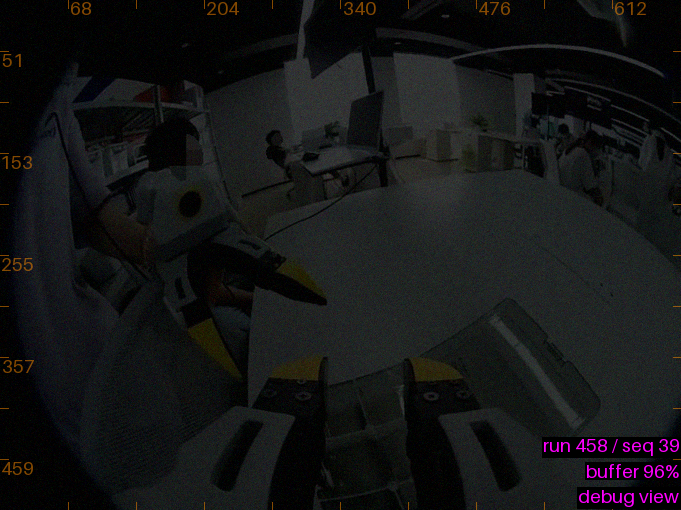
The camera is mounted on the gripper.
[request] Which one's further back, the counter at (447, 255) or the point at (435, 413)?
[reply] counter at (447, 255)
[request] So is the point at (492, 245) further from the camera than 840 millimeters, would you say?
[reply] no
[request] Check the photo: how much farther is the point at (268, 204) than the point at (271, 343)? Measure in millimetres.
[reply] 3165
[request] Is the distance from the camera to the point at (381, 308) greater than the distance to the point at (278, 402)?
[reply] yes
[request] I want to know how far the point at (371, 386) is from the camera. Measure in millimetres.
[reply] 193
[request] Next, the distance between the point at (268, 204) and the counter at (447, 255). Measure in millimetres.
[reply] 3584
